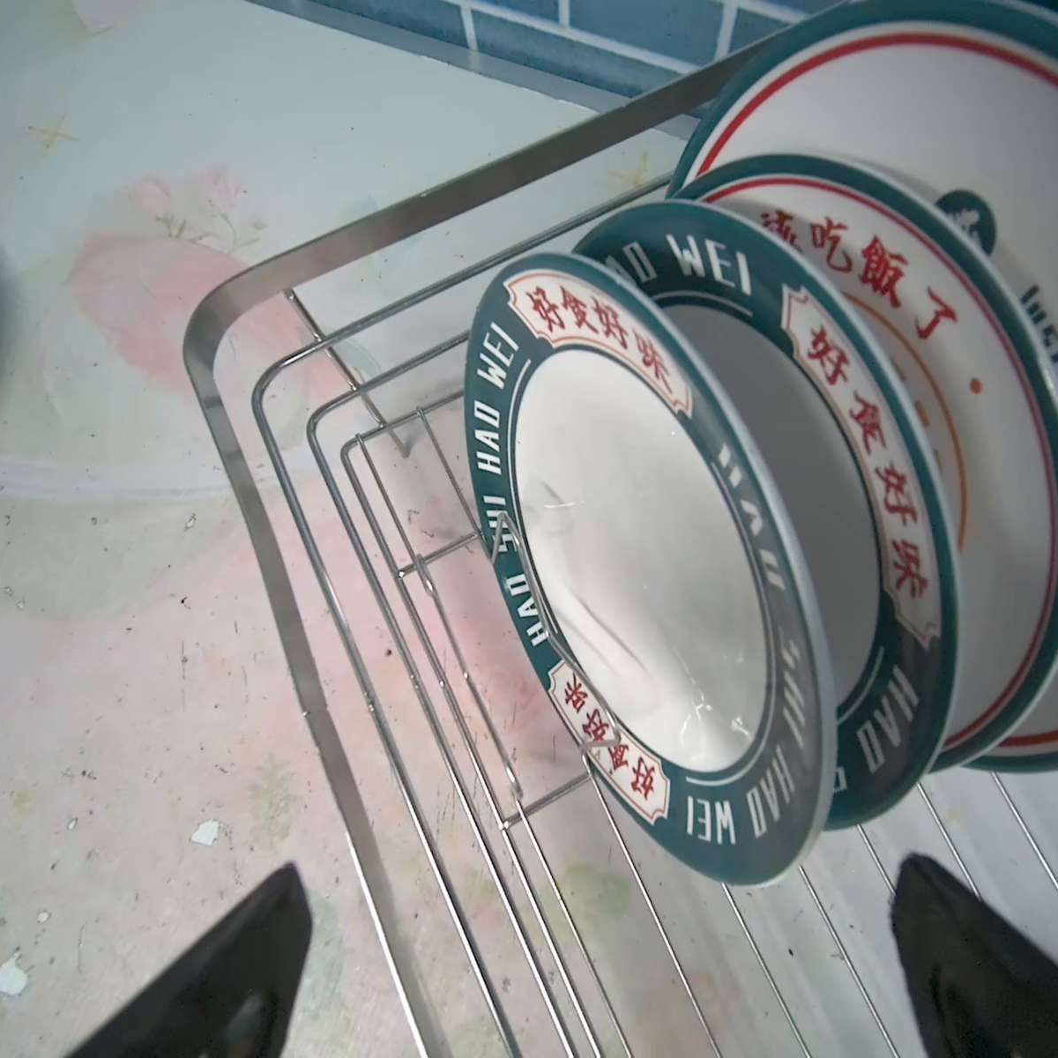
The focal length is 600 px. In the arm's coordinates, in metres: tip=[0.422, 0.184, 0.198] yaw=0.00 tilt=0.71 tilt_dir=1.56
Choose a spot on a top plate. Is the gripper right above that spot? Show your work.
Top plate: pixel (734, 777)
Where the gripper would land: (584, 775)
Error right in the picture ≈ 0.041 m
Error up in the picture ≈ 0.010 m
Picture right, in the arm's axes = (cos(yaw), sin(yaw)) = (cos(0.00), sin(0.00)) = (1.000, 0.000)
Picture up, in the arm's axes = (-sin(yaw), cos(yaw)) = (0.000, 1.000)
Move = error right × picture right + error up × picture up = 0.041 × (1.000, 0.000) + 0.010 × (0.000, 1.000) = (0.041, 0.010) m
Target = tip + move = (0.422, 0.184) + (0.041, 0.010) = (0.463, 0.194) m
Distance to move = √(0.041² + 0.010²) = 0.042 m
Lined up (within 0.02 m)? 0.042 ≥ 0.02, so no
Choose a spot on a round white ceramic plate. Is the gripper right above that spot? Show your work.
Round white ceramic plate: pixel (905, 266)
Where the gripper would land: (584, 775)
Error right in the picture ≈ 0.073 m
Error up in the picture ≈ 0.117 m
Picture right, in the arm's axes = (cos(yaw), sin(yaw)) = (cos(0.00), sin(0.00)) = (1.000, 0.000)
Picture up, in the arm's axes = (-sin(yaw), cos(yaw)) = (0.000, 1.000)
Move = error right × picture right + error up × picture up = 0.073 × (1.000, 0.000) + 0.117 × (0.000, 1.000) = (0.073, 0.117) m
Target = tip + move = (0.422, 0.184) + (0.073, 0.117) = (0.495, 0.301) m
Distance to move = √(0.073² + 0.117²) = 0.138 m
Lined up (within 0.02 m)? 0.138 ≥ 0.02, so no
